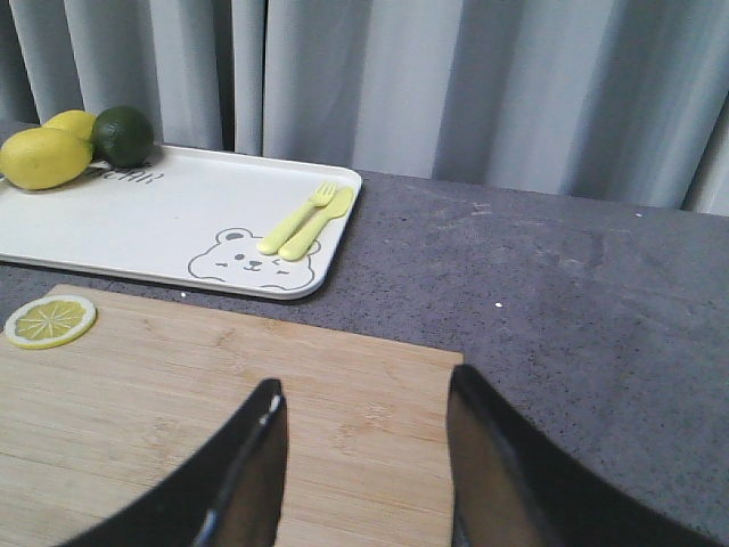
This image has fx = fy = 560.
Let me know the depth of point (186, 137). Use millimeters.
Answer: 749 millimetres
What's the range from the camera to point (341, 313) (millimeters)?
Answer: 466 millimetres
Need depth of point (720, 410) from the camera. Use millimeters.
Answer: 399 millimetres
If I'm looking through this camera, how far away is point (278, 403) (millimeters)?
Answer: 99 millimetres
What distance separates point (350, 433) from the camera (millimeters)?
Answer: 343 millimetres
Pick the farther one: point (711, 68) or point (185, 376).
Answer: point (711, 68)
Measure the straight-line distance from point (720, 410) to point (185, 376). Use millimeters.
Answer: 373 millimetres
